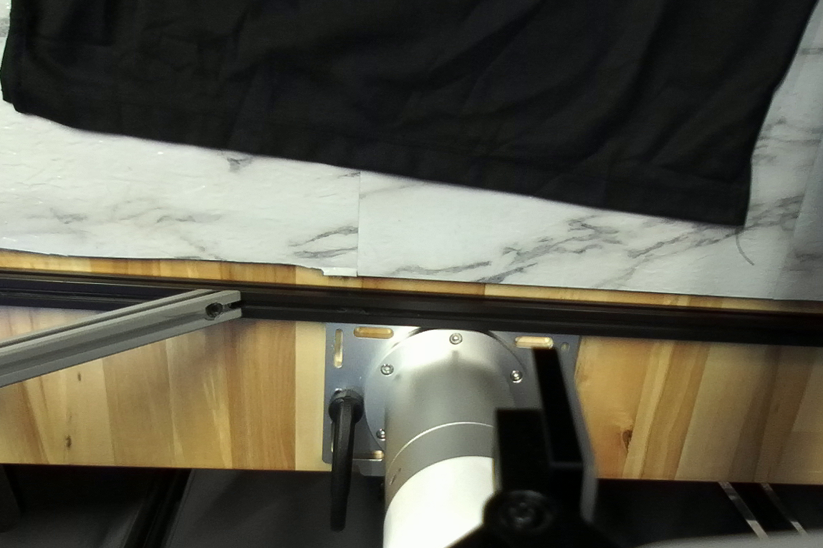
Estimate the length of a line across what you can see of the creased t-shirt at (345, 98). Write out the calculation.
Physical span ≈ 47.0 cm
Opposite edges: (6, 98), (770, 98)
Span in the image = 770 − 6 = 764 px
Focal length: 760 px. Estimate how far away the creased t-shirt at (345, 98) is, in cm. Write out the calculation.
Distance from the camera = focal length × physical span / span in the image = 760 × 47.0 / 764 = 46.8 cm
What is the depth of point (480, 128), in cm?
48.3
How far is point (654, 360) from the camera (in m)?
0.58
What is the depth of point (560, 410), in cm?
12.3
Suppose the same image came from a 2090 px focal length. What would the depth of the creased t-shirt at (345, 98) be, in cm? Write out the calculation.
Distance from the camera = focal length × physical span / span in the image = 2090 × 47.0 / 764 = 128.6 cm
